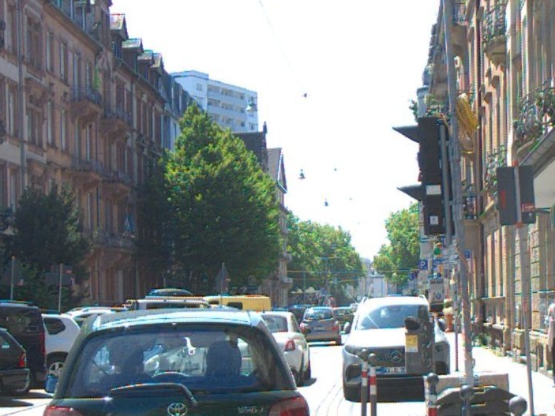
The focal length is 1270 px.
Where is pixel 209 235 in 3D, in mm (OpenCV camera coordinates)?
(-4239, 1656, 79471)

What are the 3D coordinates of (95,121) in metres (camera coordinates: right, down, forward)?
(-10.61, -4.72, 74.84)

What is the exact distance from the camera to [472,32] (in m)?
33.0

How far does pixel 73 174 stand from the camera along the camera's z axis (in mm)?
70024

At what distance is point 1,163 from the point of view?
59.0 meters

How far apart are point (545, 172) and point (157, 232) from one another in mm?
63530

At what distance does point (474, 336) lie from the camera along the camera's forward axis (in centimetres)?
3823

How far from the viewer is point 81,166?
76562 millimetres

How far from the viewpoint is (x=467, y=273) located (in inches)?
1615

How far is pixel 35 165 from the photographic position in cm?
6428

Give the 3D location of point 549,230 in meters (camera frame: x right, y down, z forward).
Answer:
(4.33, 0.34, 20.27)

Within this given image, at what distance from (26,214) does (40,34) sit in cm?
1871

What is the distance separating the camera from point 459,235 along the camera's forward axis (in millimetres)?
43853

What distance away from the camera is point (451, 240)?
149 feet
